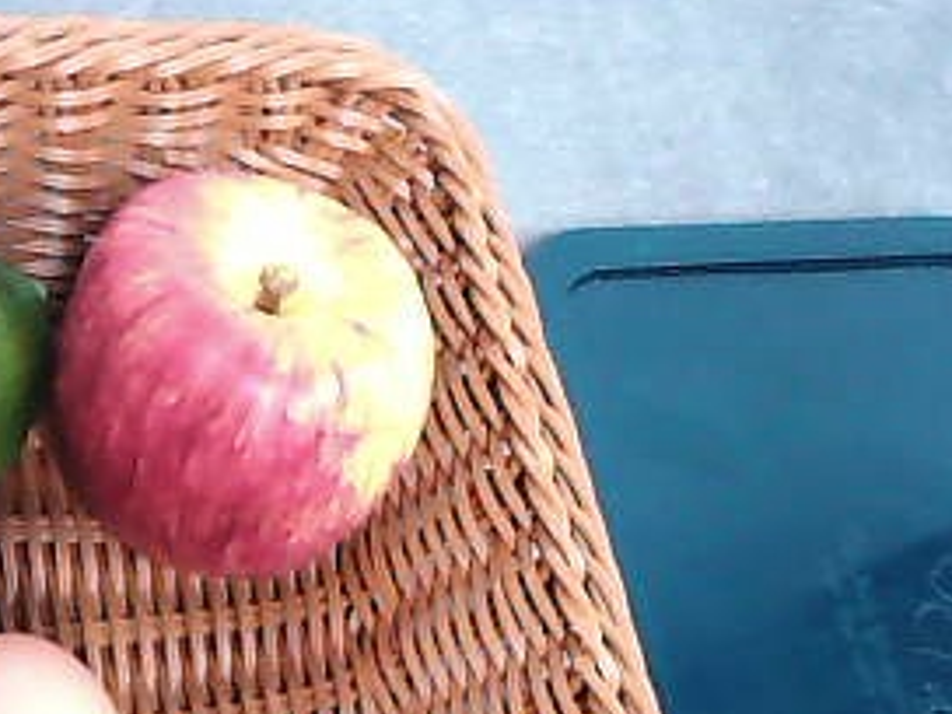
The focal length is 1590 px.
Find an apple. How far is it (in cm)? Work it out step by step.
Location: (246, 351)
Endpoints: (168, 557), (313, 193)
Span in the image = sqrt((313 - 168)^2 + (557 - 193)^2) = 392 px
Actual span: about 7.4 cm
Distance = focal length * actual span / span in the image = 1590 * 7.4 / 392 = 30.0 cm
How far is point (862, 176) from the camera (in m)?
0.46
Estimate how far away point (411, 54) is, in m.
0.42
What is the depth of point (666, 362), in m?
0.41
